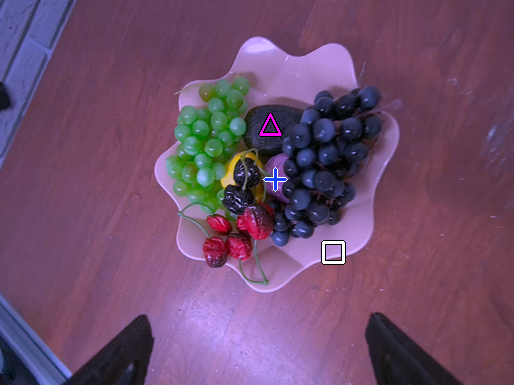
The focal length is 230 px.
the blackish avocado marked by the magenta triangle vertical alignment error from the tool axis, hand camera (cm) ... up: 4.3
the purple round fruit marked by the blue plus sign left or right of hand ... right
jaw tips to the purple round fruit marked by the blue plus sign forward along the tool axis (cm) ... 15.6
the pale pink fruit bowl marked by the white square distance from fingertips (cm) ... 13.5
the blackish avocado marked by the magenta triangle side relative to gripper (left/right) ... right
